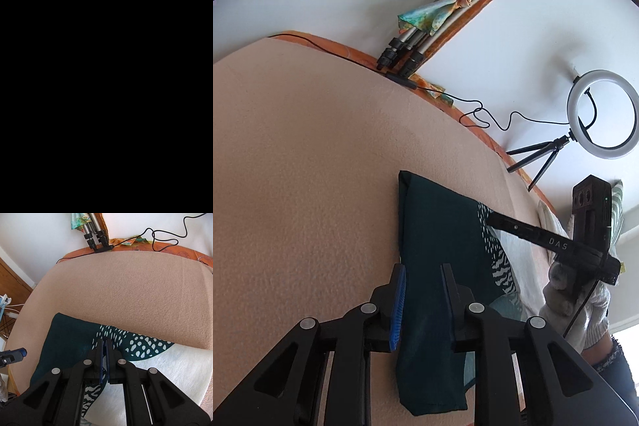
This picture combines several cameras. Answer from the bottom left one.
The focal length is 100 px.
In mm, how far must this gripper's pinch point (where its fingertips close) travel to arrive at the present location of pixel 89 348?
20

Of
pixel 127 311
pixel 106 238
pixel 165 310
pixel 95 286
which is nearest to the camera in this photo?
pixel 165 310

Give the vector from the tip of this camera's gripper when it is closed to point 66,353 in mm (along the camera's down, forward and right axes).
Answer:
(20, 12, -57)

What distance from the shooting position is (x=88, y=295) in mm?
202

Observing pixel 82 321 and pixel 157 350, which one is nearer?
pixel 157 350

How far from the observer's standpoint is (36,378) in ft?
0.429

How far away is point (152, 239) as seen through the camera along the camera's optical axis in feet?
0.746

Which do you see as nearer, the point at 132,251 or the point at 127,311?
the point at 127,311

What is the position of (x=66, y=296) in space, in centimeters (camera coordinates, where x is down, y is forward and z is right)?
(-5.6, 23.1, -9.9)

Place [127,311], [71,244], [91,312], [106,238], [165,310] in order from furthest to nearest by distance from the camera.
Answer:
1. [71,244]
2. [106,238]
3. [91,312]
4. [127,311]
5. [165,310]

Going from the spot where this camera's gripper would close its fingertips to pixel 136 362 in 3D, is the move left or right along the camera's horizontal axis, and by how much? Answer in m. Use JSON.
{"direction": "right", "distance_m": 0.040}

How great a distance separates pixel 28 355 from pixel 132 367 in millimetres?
260

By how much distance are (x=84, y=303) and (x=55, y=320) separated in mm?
67

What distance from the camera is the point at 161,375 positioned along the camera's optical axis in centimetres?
6.1

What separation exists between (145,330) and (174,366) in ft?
0.215

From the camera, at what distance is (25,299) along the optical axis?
1.121 meters

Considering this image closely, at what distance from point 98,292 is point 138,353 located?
0.463ft

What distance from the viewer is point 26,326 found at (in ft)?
0.838

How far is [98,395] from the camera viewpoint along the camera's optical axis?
107 millimetres

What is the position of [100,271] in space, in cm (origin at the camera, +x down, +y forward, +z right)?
(-11.5, 22.7, -1.3)

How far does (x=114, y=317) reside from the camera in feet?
0.523

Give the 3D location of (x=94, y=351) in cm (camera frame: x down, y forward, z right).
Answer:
(3.2, 9.7, -1.2)

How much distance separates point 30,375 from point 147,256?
408mm

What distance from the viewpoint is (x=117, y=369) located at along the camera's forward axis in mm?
74

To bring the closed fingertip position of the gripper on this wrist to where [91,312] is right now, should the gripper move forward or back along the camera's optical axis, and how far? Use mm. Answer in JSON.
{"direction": "forward", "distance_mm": 49}

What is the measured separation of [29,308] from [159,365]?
415 millimetres

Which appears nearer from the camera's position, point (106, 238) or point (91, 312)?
point (91, 312)
